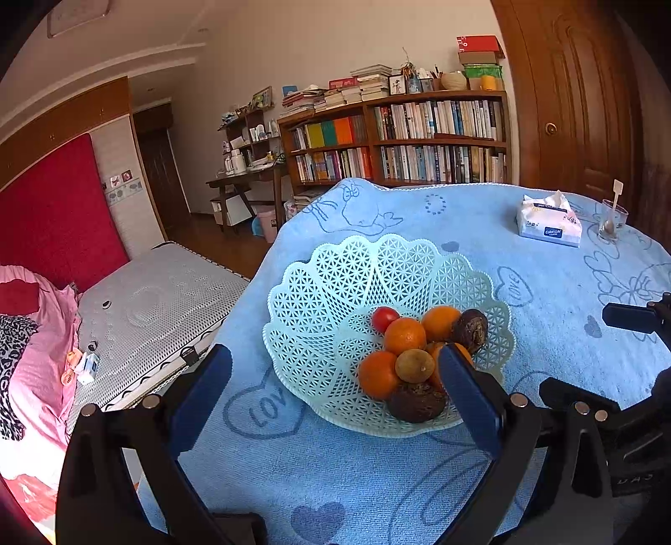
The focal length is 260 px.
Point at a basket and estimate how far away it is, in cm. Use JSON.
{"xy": [318, 336], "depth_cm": 24.2}
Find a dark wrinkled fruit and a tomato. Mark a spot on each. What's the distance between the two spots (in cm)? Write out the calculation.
Dark wrinkled fruit: at (469, 332), depth: about 18.4 cm
Tomato: at (383, 317), depth: about 23.5 cm
Gap in the image plane: about 6.4 cm
Depth gap = 23.5 - 18.4 = 5.1 cm
Total distance = sqrt(gap in the image plane^2 + depth gap^2) = sqrt(6.4^2 + 5.1^2) = 8.2 cm
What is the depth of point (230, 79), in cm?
217.2
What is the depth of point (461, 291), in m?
0.25
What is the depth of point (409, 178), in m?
1.44
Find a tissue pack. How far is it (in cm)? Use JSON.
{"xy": [548, 218], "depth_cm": 31.7}
